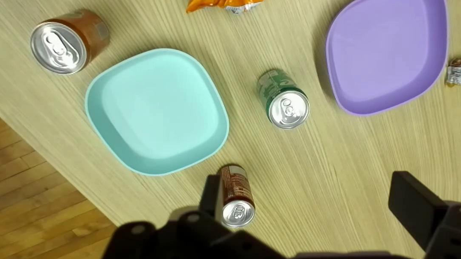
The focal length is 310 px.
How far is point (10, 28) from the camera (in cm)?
39.9
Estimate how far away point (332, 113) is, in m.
0.524
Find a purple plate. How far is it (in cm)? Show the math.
Pixel: (388, 33)
Endpoints: (327, 58), (446, 58)
Span in pixels = 446 − 327 = 119 px
Physical span ≈ 18.6 cm
Distance = focal length × physical span ÷ span in pixels = 310 × 18.6 ÷ 119 = 48.5 cm
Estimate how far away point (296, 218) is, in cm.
63.4
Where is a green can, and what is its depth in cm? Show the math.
Pixel: (285, 103)
Endpoints: (266, 113), (296, 86)
Span in pixels = √((296 − 266)² + (113 − 86)²) = 40 px
Physical span ≈ 5.1 cm
Distance = focal length × physical span ÷ span in pixels = 310 × 5.1 ÷ 40 = 39.5 cm
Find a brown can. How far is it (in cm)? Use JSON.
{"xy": [238, 204], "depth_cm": 46.4}
